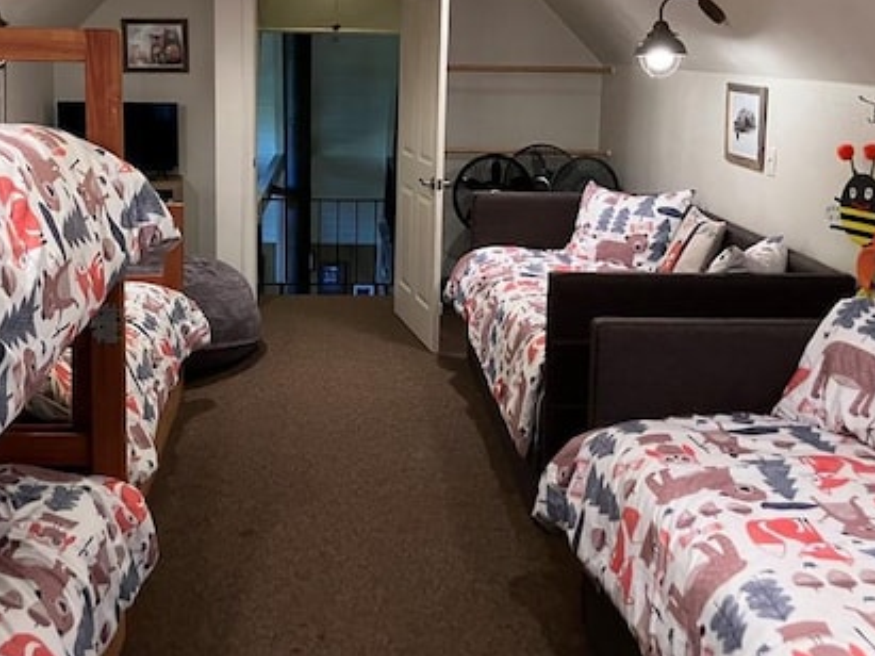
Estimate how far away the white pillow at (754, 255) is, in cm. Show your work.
Edge pixels: (708, 265), (788, 264)
True size ≈ 27.9 cm
Size in the image = √((788 − 708)² + (265 − 264)²) = 80 px
Focal length ≈ 1110 px
Depth = focal length × true size / size in the image = 1110 × 27.9 / 80 = 387.1 cm
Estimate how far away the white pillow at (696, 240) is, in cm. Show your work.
Edge pixels: (697, 206), (663, 273)
True size ≈ 29.9 cm
Size in the image = √((697 − 663)² + (273 − 206)²) = 75 px
Depth = focal length × true size / size in the image = 1110 × 29.9 / 75 = 442.5 cm
